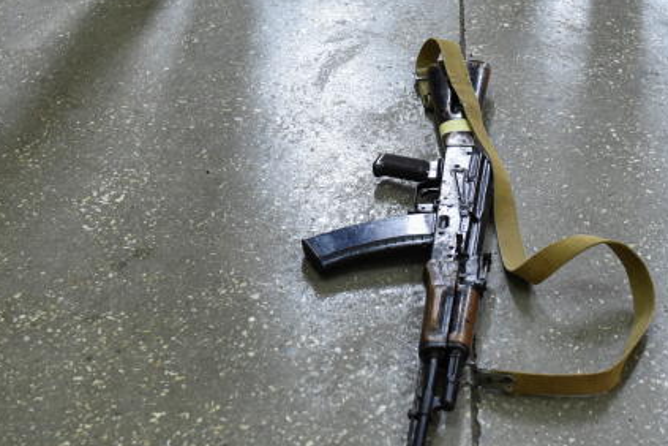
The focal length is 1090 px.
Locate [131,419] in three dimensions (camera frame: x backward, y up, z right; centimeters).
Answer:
(-167, -29, -30)

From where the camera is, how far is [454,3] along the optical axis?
8.10ft

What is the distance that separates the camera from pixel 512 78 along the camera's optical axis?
7.37 ft

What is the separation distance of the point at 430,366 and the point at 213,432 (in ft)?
1.10

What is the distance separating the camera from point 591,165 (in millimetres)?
2038

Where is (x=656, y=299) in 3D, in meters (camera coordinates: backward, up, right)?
(-1.77, -0.13, 0.53)

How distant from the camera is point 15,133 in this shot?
2201 mm

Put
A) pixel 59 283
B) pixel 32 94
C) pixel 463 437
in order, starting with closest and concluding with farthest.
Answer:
pixel 463 437 → pixel 59 283 → pixel 32 94

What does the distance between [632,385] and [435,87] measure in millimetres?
733

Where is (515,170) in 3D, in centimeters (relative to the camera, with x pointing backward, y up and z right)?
(-204, 10, 34)

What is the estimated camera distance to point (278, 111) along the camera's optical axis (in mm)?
2204

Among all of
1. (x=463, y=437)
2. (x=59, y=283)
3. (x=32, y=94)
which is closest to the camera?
(x=463, y=437)

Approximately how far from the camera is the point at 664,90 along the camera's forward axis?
2.20 metres

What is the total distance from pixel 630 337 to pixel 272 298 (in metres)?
0.59

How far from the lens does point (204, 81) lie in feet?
7.53

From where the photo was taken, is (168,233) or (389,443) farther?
(168,233)

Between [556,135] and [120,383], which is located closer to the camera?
[120,383]

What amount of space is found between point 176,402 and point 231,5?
44.0 inches

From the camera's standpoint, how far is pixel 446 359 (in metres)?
1.60

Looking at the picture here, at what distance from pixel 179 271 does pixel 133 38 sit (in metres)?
0.74

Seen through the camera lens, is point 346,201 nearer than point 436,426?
No

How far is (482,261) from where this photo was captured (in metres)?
1.72

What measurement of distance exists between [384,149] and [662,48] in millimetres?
697
